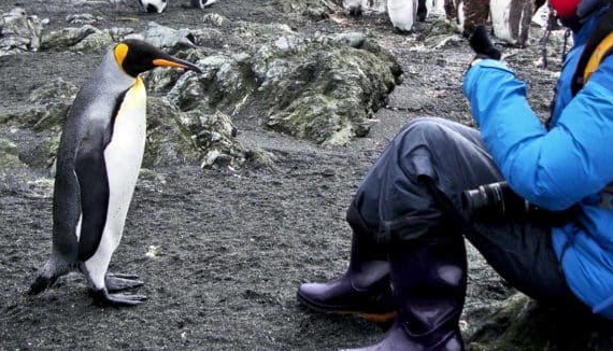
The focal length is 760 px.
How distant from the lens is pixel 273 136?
605cm

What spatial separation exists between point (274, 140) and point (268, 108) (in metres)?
0.62

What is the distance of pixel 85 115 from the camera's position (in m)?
3.37

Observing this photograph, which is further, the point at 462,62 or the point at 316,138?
the point at 462,62

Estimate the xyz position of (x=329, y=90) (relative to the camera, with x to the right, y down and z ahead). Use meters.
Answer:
(0.20, -0.71, 6.41)

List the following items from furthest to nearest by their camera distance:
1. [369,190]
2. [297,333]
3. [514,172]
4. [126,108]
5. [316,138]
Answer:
[316,138], [126,108], [297,333], [369,190], [514,172]

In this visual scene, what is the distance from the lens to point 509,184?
2.04 m

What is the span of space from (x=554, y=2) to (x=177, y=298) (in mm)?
1982

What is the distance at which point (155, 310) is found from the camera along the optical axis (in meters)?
3.14

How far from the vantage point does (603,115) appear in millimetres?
1762

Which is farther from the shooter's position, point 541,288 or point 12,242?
point 12,242

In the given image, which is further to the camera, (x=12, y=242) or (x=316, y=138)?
(x=316, y=138)

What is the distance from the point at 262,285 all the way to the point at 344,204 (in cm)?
129

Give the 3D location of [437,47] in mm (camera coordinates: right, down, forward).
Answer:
(1742, -1699, 10064)

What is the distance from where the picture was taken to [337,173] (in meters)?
5.06

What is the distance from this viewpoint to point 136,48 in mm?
3440

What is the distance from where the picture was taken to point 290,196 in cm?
464

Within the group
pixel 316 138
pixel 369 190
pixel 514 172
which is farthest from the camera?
pixel 316 138

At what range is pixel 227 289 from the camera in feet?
10.9

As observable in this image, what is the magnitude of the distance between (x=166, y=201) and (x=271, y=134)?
67.8 inches

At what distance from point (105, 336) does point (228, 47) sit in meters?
6.32

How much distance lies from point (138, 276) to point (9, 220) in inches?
46.0

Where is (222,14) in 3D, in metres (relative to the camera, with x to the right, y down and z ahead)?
(-1.33, -2.54, 12.05)
